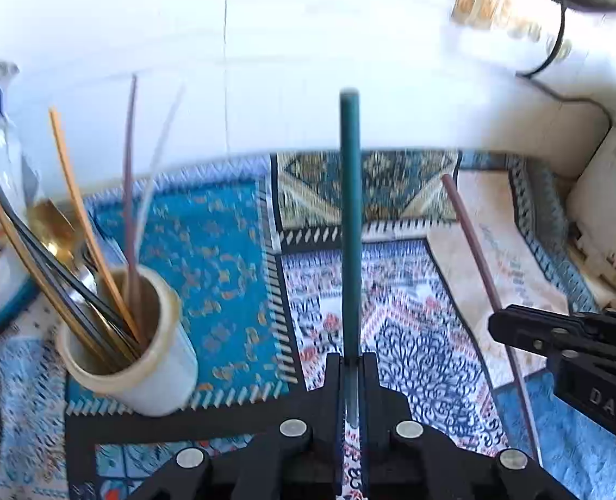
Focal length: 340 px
the spot at pixel 529,32 depth (from camera) - 26 cm.
the spot at pixel 213,265–the spot at pixel 529,32 distance - 44 cm.
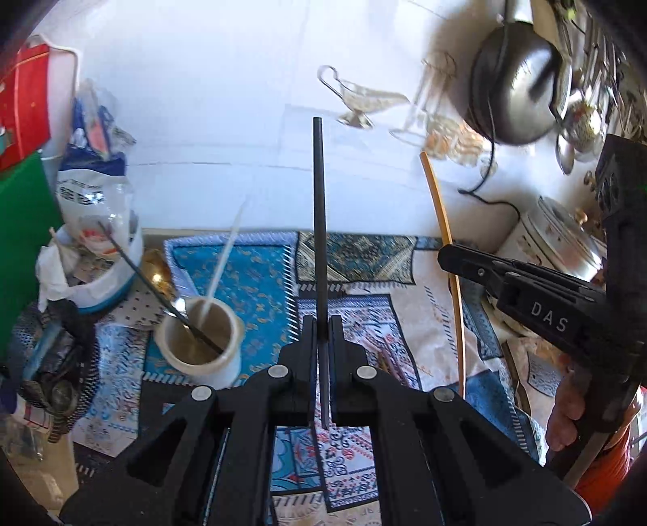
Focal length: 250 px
the spot at pixel 259,171 depth (from camera) - 34 cm.
the spot at pixel 415,246–the spot at pixel 465,74 distance - 35 cm.
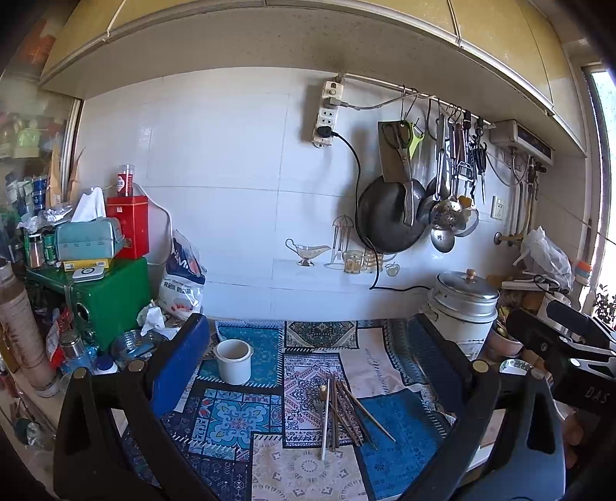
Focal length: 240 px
the spot at pixel 277,261 depth (from camera) - 70 cm.
the spot at pixel 241,244–the spot at pixel 277,261 distance - 12 cm.
